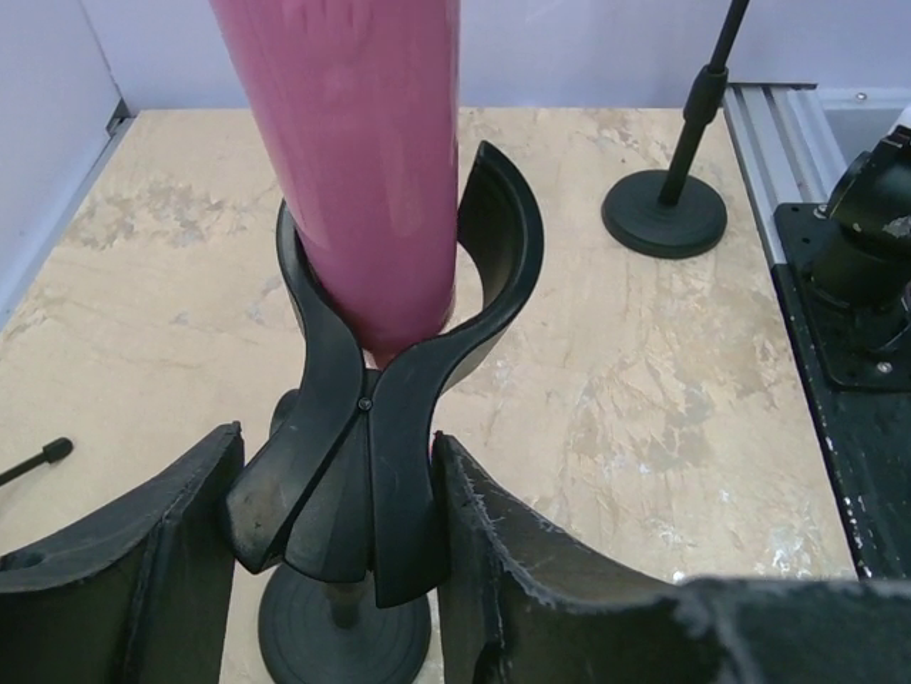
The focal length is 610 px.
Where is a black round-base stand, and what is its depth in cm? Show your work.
Position in the image: (332, 640)
Edge pixels: (259, 620), (425, 650)
Size in pixels = √((425 − 259)² + (650 − 620)²) = 169 px
Real size ≈ 10.8 cm
Distance = focal length × real size ÷ size in pixels = 610 × 10.8 ÷ 169 = 39.0 cm
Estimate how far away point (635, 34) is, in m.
0.650
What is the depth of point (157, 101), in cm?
80.7
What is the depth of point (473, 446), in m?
0.462
